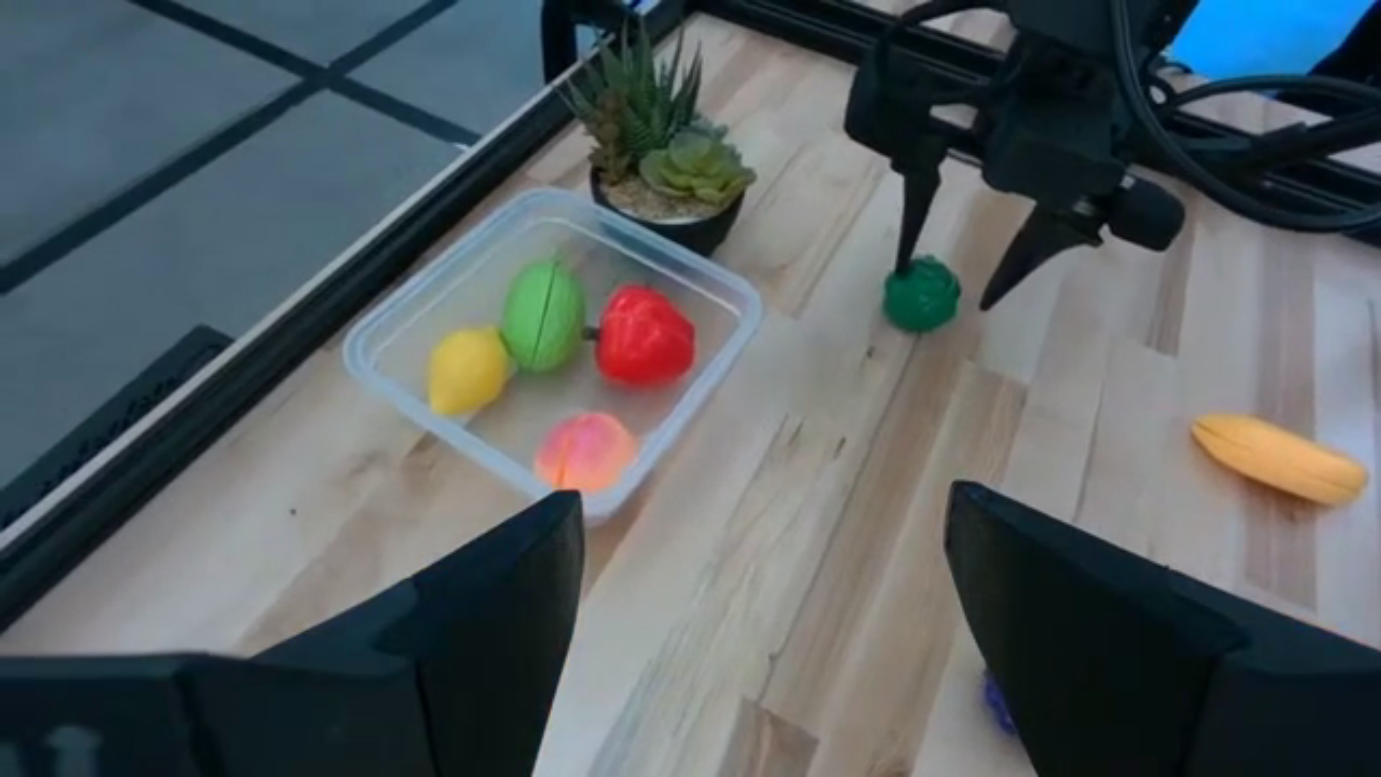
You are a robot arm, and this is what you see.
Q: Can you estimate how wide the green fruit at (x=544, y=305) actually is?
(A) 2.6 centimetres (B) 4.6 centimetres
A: B
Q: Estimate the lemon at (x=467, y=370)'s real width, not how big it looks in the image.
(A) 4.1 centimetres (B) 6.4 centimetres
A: A
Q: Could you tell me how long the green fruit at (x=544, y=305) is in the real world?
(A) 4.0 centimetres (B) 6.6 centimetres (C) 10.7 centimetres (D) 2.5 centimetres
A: B
